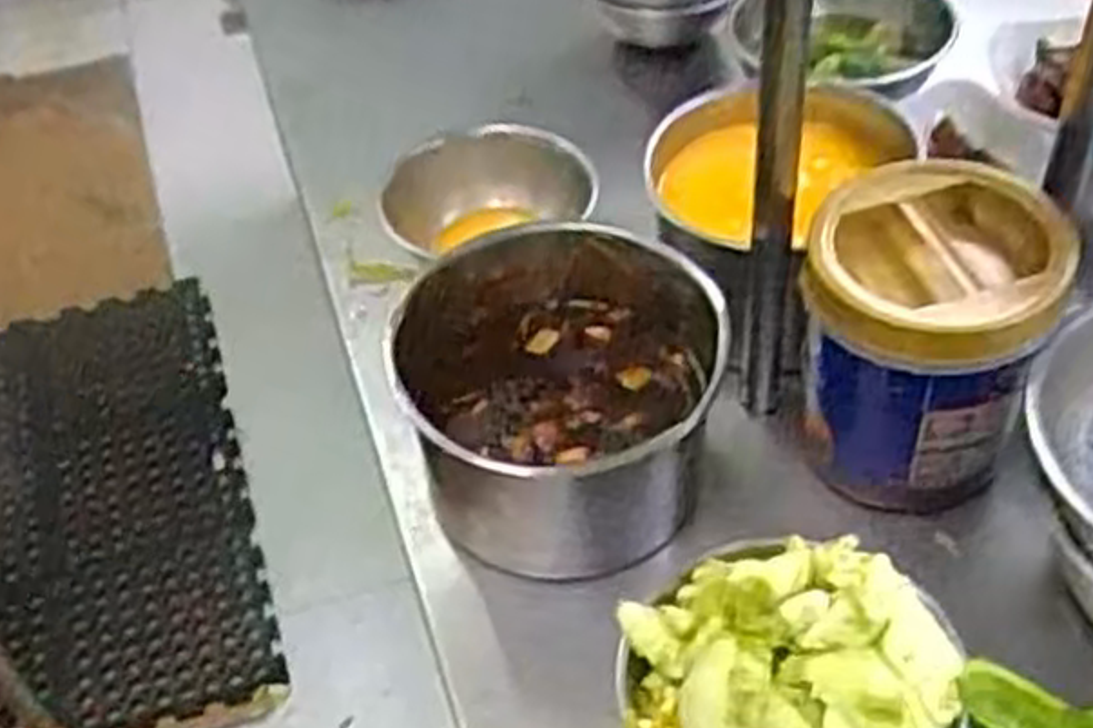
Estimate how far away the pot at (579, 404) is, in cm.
80.7
